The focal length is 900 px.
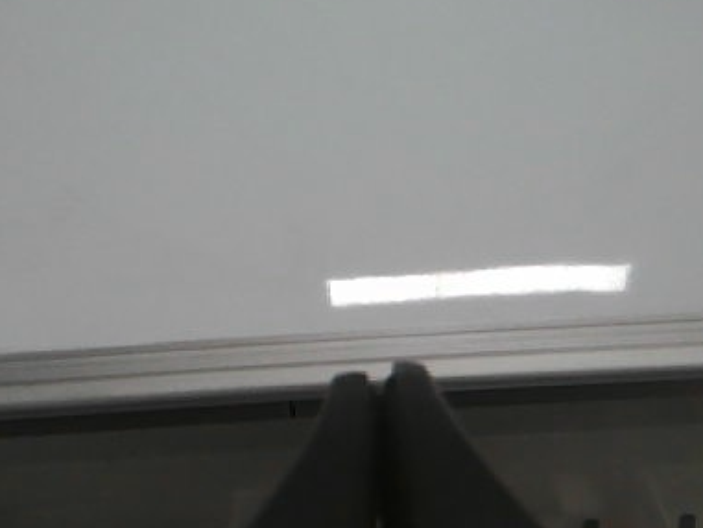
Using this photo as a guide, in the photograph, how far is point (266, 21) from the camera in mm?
312

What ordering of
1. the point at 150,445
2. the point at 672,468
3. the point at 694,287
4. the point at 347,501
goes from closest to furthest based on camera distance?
1. the point at 347,501
2. the point at 694,287
3. the point at 150,445
4. the point at 672,468

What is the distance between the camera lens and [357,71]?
30.9cm

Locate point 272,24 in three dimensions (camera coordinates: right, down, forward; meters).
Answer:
(-0.028, -0.083, 0.312)

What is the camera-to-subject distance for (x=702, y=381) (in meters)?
0.30

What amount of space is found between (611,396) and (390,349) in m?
0.08

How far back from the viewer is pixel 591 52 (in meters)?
0.30

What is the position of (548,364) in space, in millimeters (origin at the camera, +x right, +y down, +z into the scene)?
(65, 33, 299)

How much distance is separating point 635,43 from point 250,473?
212 mm

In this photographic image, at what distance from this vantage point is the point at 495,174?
305 millimetres

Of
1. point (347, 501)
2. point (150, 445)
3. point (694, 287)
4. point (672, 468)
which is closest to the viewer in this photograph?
point (347, 501)

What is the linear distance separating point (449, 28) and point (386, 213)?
6.8cm

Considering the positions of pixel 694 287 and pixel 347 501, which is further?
pixel 694 287

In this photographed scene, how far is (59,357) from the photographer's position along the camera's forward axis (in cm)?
31.4

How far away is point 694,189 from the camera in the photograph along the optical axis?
30.0 centimetres

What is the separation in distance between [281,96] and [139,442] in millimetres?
134

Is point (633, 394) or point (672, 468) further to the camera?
point (672, 468)

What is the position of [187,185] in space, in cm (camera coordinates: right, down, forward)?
(-5.7, -2.7, 31.3)

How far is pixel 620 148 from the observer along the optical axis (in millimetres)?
301

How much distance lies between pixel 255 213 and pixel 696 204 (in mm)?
149

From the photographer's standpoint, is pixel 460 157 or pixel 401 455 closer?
pixel 401 455

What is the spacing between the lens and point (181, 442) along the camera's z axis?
0.34 m

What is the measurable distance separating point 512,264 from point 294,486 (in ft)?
0.74
